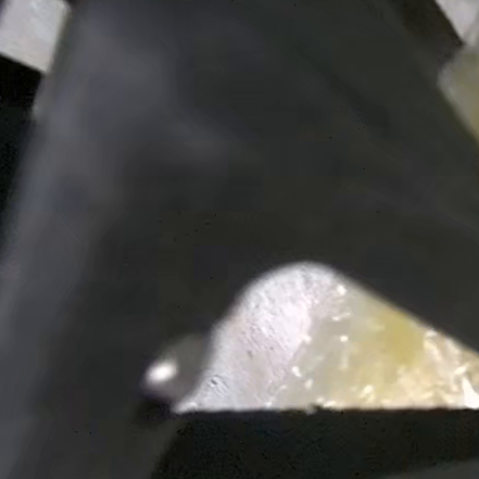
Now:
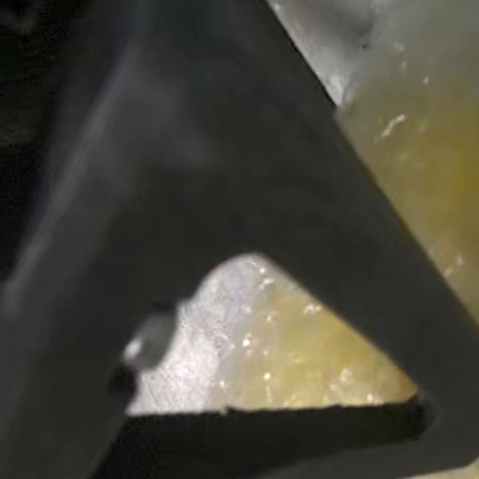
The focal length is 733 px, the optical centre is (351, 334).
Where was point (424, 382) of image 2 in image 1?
moved
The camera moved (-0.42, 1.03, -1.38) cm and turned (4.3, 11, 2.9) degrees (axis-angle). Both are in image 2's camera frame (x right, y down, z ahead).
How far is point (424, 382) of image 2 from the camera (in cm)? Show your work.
Match in image 1: it moved, so can't triangulate
Depth by eye ≈ 9.9 cm
